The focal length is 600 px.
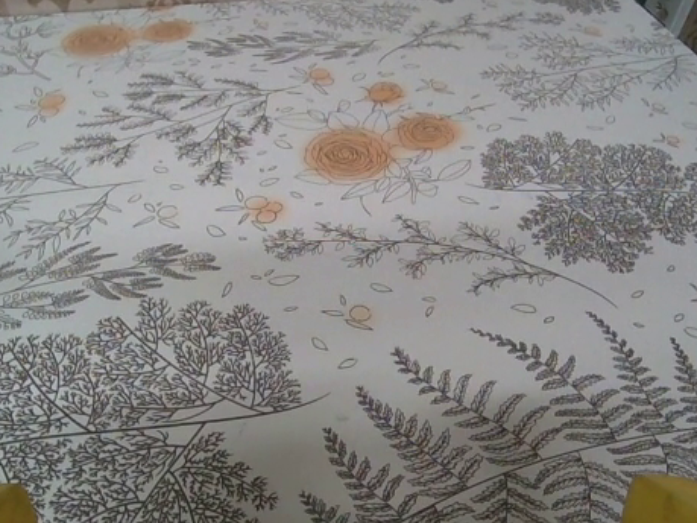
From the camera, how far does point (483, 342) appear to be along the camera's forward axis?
0.204 metres

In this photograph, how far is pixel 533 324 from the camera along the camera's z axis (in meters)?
0.211

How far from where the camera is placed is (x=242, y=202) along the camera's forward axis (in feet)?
0.821

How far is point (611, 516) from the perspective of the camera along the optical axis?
0.540 feet

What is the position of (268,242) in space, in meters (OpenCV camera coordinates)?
(-0.032, -0.007, 0.235)

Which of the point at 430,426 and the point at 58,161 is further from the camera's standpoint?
the point at 58,161

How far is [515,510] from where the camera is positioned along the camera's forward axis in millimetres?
165

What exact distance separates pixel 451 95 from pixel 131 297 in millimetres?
194

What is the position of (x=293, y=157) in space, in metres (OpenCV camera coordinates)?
(-0.025, -0.048, 0.273)

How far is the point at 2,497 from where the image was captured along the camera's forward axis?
0.082 metres

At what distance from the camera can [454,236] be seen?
0.788ft

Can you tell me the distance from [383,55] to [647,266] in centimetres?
18.7

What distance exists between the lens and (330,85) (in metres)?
0.316

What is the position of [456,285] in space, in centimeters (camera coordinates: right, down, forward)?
(4.0, 0.9, 22.3)

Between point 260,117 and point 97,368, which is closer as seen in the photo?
point 97,368

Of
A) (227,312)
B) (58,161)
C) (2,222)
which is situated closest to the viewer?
(227,312)

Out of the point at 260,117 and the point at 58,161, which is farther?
the point at 260,117

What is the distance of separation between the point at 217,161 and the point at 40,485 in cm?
15.5

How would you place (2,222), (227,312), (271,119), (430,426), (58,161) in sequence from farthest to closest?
(271,119)
(58,161)
(2,222)
(227,312)
(430,426)

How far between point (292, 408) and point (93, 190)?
0.138 meters

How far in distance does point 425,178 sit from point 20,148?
0.621ft

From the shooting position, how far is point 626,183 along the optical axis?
0.268 m

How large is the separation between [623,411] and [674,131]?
0.171 metres
